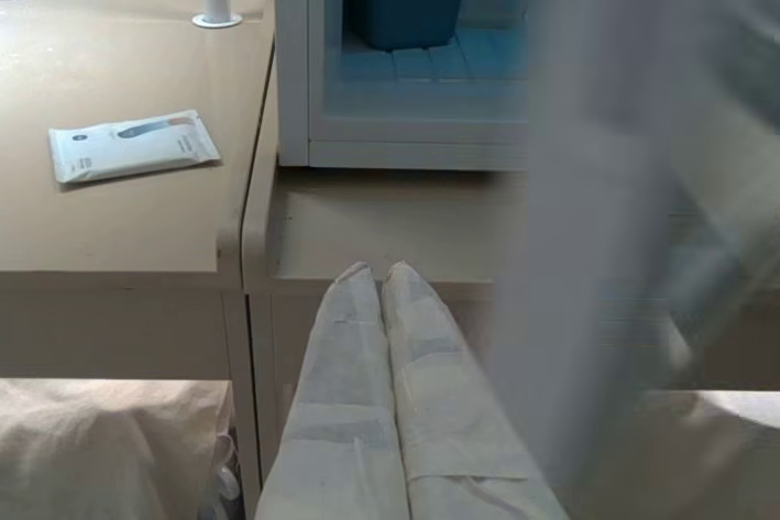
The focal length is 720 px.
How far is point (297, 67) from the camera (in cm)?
47.6
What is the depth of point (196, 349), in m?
0.497
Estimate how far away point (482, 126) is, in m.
0.504
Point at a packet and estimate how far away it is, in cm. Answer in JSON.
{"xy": [109, 151], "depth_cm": 55.8}
